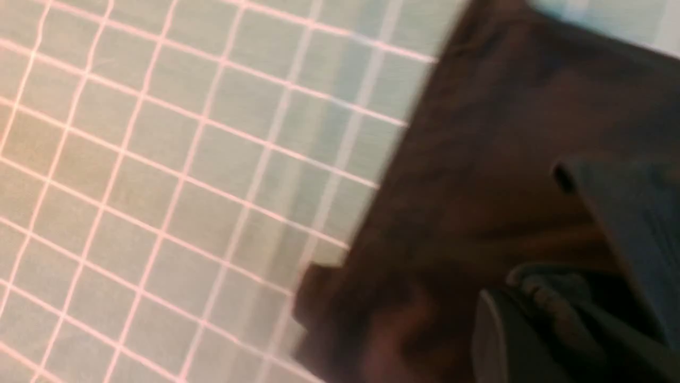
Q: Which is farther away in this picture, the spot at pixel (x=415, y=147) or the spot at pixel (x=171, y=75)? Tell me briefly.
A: The spot at pixel (x=171, y=75) lies farther out.
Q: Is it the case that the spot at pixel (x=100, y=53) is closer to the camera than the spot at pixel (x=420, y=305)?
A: no
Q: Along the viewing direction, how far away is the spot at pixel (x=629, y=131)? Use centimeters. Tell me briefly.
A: The depth is 24.4cm.
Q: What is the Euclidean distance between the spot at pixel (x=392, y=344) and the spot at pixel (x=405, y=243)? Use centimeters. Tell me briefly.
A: 5.7cm
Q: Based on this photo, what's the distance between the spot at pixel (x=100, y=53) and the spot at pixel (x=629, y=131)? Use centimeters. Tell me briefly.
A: That's roughly 33.4cm.
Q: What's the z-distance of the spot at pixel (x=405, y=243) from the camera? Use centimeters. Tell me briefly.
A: The camera is 27.0cm from the spot at pixel (x=405, y=243).
